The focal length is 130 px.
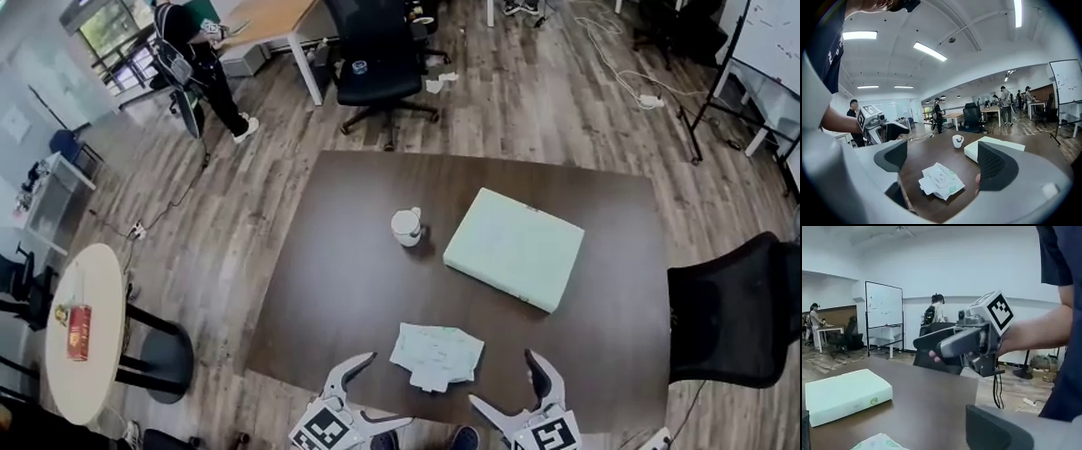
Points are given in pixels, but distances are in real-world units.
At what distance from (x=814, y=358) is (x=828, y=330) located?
98.9 cm

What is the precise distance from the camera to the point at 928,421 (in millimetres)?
422

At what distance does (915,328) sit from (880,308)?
3.810ft

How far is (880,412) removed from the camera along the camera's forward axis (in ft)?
1.347

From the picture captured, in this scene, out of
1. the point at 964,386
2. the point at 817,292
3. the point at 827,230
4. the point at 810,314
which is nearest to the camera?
the point at 964,386

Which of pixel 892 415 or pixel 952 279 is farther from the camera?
pixel 952 279

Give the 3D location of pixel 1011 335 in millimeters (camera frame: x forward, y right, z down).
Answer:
(293, 145, -6)

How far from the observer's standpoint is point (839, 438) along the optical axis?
0.249 metres

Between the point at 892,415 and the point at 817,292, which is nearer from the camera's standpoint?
the point at 892,415

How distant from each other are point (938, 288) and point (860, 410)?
3205 mm

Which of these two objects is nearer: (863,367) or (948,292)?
(863,367)

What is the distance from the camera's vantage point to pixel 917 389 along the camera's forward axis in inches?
24.56

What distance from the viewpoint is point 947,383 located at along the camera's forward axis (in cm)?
71.5

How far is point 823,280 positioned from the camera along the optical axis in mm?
3374

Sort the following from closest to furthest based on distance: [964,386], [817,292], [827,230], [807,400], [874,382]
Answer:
1. [807,400]
2. [874,382]
3. [964,386]
4. [827,230]
5. [817,292]

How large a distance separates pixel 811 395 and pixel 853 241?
4.340 meters

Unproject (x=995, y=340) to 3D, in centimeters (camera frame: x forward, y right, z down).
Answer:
(25.5, 9.6, 0.4)

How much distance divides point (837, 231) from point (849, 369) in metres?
3.729

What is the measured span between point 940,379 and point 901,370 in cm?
24.6

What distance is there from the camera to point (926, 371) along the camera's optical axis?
0.833m

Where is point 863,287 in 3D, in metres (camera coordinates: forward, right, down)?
(3.369, -2.204, -1.548)

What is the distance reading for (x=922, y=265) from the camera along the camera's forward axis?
3.163m

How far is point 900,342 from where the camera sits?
3632 mm
